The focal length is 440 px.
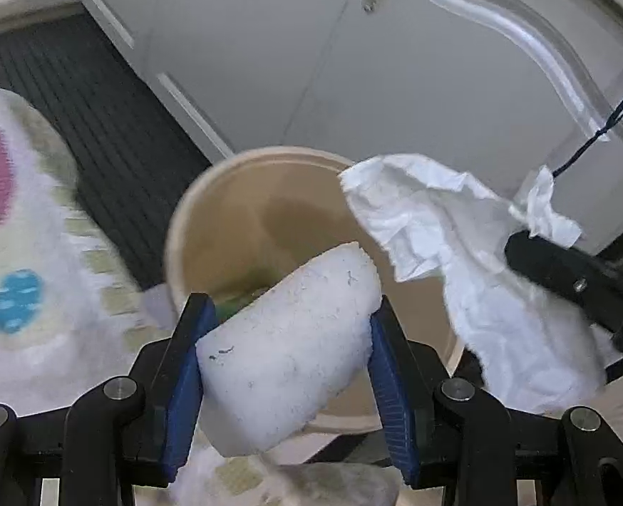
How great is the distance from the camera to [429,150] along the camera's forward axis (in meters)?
0.523

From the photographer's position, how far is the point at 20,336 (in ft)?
0.578

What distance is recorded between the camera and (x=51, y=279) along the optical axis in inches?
7.78

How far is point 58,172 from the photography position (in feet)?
0.806

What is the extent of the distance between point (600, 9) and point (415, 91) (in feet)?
0.814

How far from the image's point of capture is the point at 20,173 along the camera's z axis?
0.724ft

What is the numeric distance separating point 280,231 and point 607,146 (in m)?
0.344

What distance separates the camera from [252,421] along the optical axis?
9.7 cm

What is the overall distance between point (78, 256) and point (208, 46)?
2.113 ft

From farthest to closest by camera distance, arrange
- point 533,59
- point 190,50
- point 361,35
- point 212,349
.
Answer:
point 190,50, point 361,35, point 533,59, point 212,349

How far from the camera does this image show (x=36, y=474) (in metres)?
0.063

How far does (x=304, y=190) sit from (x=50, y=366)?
0.306 metres

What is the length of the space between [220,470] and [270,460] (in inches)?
1.27

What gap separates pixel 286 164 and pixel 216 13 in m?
0.444

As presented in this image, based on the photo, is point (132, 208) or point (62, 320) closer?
point (62, 320)

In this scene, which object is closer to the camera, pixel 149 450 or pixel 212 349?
pixel 149 450

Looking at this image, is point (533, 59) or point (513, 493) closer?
point (513, 493)

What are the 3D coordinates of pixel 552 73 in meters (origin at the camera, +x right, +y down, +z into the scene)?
(0.250, -0.175, 0.373)

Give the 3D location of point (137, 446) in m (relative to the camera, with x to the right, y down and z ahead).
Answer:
(-0.029, 0.034, 0.066)

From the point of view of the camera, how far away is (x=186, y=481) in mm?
173

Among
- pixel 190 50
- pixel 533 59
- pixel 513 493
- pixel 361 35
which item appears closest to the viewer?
pixel 513 493

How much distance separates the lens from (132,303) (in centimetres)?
21.7

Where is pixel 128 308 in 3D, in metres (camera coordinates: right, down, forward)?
(-0.093, 0.030, 0.212)
